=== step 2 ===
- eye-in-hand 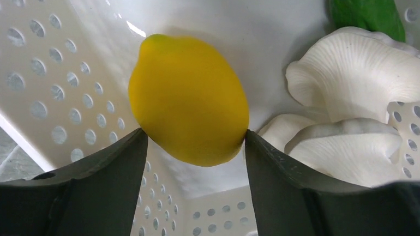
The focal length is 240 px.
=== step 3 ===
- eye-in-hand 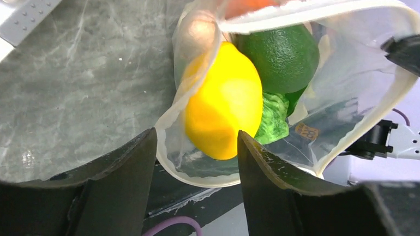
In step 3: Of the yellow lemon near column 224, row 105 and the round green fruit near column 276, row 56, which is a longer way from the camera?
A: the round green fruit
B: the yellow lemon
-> A: the round green fruit
